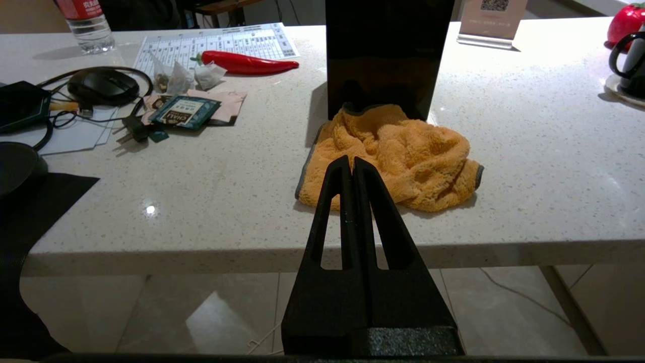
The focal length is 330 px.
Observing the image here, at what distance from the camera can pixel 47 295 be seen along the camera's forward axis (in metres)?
0.839

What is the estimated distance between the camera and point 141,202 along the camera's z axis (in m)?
0.345

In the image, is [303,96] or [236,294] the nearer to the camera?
[303,96]

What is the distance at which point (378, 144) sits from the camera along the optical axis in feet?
1.219

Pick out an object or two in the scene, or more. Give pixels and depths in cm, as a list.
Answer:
- tea bag (209,75): 52.2 cm

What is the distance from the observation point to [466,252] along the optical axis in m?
0.303

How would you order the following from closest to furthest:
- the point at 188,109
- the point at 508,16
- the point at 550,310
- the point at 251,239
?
1. the point at 251,239
2. the point at 188,109
3. the point at 508,16
4. the point at 550,310

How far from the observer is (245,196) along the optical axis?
13.66 inches

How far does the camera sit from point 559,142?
1.316ft

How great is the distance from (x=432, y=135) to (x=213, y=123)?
28.6 cm

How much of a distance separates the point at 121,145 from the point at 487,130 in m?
0.472

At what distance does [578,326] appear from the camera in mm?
1062

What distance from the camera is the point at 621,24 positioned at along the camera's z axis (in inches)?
22.84

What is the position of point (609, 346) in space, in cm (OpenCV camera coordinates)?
(84.2, 46.7, 95.3)

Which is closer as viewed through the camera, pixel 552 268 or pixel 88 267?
pixel 88 267

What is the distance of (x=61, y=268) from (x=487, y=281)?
50.57 inches

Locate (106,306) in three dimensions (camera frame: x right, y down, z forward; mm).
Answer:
(-691, 384, 1042)

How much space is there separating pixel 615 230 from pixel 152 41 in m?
0.827
